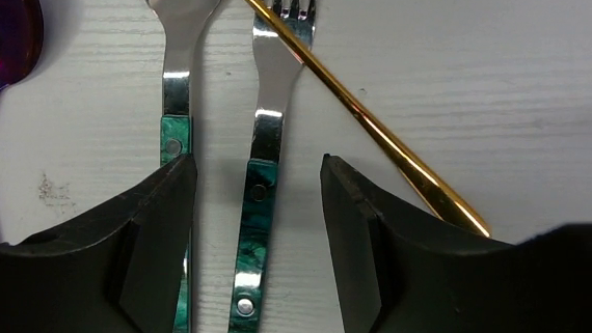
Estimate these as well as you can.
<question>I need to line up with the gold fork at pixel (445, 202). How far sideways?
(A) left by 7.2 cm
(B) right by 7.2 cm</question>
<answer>(B)</answer>
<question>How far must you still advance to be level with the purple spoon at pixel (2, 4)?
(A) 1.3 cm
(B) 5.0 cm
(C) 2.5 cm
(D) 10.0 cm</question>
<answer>(B)</answer>
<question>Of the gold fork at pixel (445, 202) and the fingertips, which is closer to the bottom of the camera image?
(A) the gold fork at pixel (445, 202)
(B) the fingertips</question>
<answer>(A)</answer>
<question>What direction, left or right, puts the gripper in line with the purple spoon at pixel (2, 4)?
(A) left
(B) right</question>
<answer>(A)</answer>
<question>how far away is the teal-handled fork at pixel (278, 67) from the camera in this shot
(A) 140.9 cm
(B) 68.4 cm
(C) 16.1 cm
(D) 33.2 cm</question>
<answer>(C)</answer>
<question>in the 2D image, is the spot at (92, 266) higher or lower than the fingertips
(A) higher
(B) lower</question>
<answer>(B)</answer>
